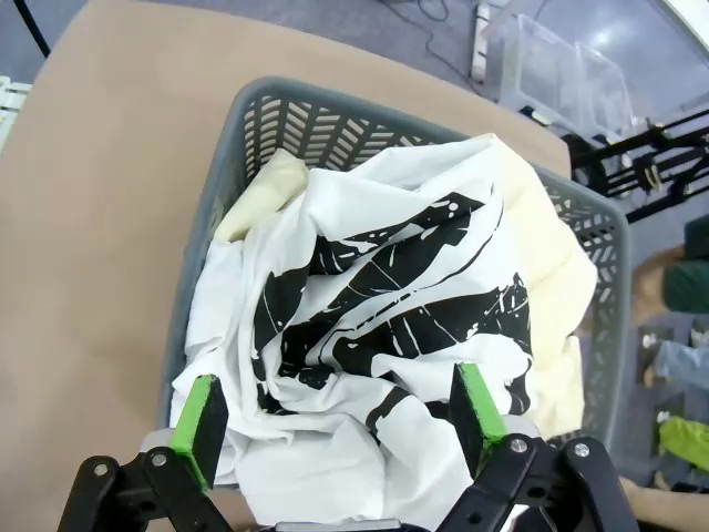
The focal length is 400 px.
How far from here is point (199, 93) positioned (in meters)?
0.322

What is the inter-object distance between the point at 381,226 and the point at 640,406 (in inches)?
82.41

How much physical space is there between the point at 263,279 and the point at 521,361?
0.132m

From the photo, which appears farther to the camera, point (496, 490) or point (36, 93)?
point (36, 93)

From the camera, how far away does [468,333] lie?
0.179 meters

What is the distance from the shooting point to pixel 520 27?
1441 mm

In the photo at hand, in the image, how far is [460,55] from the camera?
1.489 metres

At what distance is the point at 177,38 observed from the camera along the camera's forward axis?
322mm

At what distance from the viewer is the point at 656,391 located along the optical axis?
1608mm

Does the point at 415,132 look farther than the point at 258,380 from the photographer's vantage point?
Yes

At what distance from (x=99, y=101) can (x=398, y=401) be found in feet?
1.169

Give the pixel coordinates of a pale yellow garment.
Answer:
[554, 278]

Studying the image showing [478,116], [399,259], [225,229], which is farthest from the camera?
[478,116]

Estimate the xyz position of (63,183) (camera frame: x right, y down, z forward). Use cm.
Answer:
(-25.3, -8.0, 28.1)

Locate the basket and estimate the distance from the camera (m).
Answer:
(334, 102), 0.223 m

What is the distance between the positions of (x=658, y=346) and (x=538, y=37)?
1.579m

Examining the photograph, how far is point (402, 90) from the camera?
1.232ft

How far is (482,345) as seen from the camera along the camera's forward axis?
7.16 inches

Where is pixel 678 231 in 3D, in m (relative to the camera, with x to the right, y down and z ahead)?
(1.892, -0.259, 1.812)
